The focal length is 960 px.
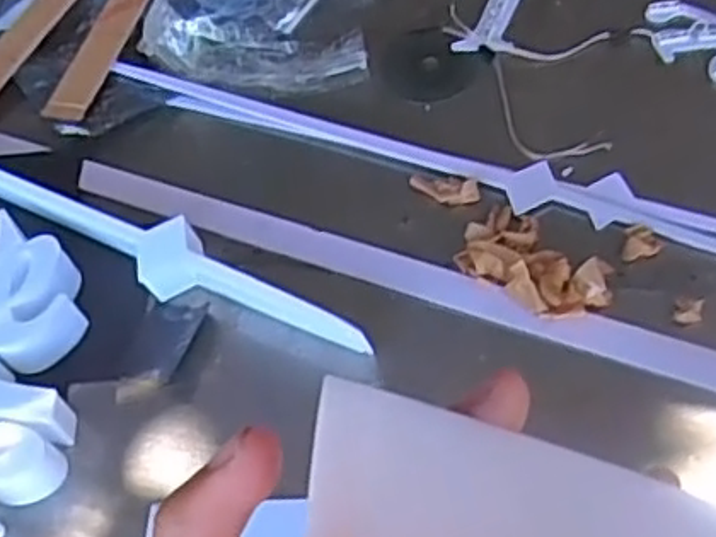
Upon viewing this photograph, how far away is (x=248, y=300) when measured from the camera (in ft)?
2.413

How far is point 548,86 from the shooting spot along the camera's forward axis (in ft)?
2.743

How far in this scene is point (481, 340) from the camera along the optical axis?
704 mm

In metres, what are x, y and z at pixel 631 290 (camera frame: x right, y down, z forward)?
(0.204, 0.017, 0.700)

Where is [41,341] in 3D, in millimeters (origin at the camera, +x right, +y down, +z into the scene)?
(-230, 54, 724)

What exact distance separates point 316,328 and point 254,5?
0.358 meters

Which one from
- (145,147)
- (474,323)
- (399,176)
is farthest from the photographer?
(145,147)

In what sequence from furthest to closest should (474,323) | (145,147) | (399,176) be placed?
(145,147)
(399,176)
(474,323)

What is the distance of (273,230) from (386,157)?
0.363 ft

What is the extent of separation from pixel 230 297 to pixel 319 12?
309 mm

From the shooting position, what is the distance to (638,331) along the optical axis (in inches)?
26.11

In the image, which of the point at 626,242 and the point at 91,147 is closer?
the point at 626,242

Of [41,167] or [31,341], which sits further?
[41,167]

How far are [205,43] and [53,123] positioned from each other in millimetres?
152

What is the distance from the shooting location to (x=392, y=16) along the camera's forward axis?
0.876m

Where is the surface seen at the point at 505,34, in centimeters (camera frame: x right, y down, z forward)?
(13.3, -21.2, 86.1)

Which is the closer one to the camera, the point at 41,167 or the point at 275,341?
the point at 275,341

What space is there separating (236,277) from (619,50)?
0.393 meters

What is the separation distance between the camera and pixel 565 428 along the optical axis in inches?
26.82

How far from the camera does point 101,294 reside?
0.769 meters

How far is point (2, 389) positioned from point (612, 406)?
0.427 m

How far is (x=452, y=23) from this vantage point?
867 mm

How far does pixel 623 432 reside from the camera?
2.168 ft
